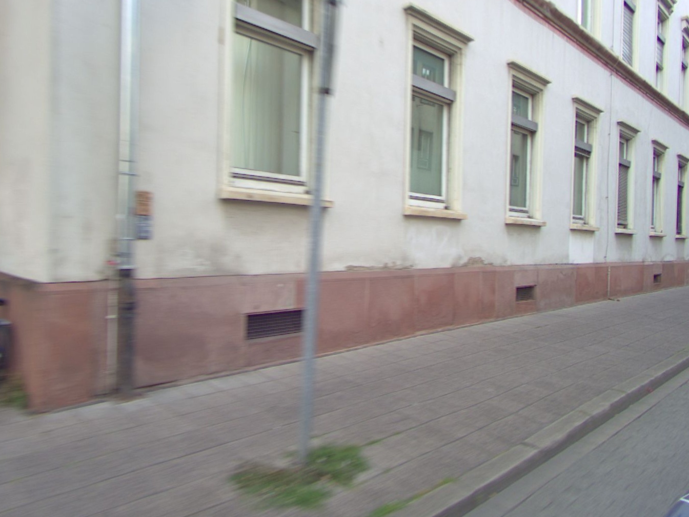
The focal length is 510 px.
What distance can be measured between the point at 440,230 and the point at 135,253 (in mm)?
4719

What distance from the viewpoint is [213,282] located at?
15.6ft

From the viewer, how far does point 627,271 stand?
45.9ft

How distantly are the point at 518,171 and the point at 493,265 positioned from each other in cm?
236

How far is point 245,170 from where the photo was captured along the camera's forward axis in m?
5.32

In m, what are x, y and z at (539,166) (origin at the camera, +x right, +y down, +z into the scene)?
(3.74, -1.73, 10.31)

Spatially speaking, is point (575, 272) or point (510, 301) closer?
point (510, 301)

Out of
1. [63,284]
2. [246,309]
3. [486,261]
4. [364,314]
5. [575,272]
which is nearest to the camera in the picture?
[63,284]

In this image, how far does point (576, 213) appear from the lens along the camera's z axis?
1147cm

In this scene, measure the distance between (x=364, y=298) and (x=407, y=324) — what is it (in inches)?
38.8

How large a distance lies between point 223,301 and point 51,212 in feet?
5.70

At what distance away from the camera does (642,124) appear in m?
14.4

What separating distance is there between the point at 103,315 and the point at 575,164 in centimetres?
1038

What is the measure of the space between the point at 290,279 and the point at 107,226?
202 cm

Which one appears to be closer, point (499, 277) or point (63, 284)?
point (63, 284)

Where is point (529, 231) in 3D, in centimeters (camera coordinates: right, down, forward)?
(342, -50, 996)

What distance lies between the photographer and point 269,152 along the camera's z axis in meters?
6.35

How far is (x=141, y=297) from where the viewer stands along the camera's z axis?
4196 millimetres

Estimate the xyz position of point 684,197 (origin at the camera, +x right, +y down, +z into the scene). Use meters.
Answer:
(11.80, -2.06, 19.24)

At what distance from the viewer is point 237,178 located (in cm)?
523

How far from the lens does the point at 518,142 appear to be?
10.6 metres

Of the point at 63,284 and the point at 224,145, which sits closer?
the point at 63,284

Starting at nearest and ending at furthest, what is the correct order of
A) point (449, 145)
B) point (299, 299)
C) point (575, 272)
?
point (299, 299) < point (449, 145) < point (575, 272)
